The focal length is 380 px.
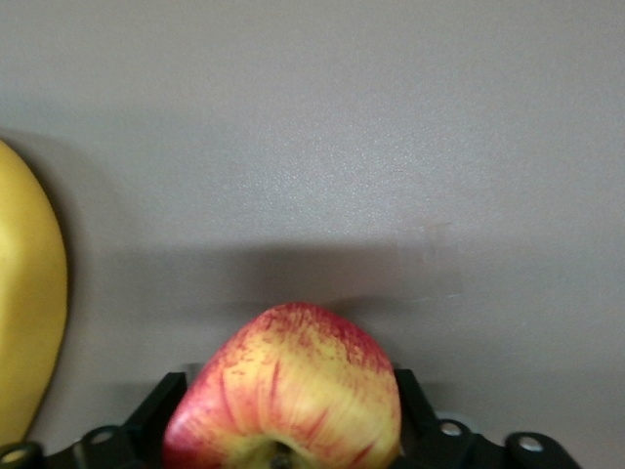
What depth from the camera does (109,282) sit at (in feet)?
0.515

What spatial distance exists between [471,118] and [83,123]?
0.158 meters

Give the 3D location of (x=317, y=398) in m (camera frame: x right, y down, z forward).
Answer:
(0.001, 0.040, 0.096)

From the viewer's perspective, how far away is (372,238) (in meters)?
0.152

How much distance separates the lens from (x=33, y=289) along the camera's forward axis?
13.8 centimetres

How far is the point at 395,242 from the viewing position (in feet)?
0.496

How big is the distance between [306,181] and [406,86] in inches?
2.15

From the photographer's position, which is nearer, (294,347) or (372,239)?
(294,347)

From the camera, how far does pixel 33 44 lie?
0.511 ft

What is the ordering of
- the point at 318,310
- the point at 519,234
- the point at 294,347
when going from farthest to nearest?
the point at 519,234 > the point at 318,310 > the point at 294,347

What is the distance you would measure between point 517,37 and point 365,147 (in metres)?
0.073

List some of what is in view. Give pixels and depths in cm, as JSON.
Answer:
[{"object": "apple", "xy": [294, 392], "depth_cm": 9.6}]

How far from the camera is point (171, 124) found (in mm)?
154

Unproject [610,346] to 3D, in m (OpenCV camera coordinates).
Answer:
(0.117, 0.043, 0.149)

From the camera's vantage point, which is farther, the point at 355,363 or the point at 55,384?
the point at 55,384

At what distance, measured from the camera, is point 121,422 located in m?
0.158

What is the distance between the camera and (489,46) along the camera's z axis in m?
0.148

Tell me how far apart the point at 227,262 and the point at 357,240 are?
0.054 m
